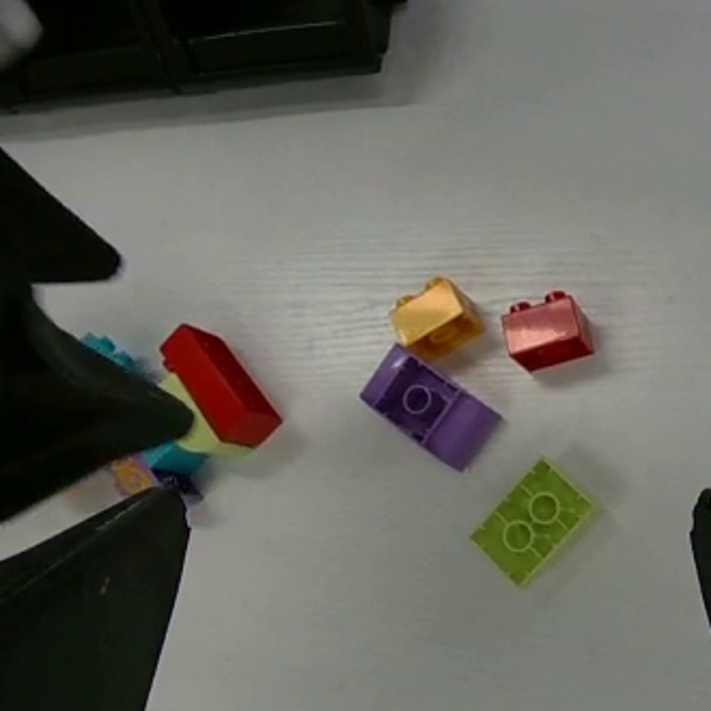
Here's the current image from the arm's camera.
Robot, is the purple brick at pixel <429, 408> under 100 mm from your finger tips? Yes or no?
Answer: no
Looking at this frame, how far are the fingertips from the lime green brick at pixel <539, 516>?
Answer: 213 mm
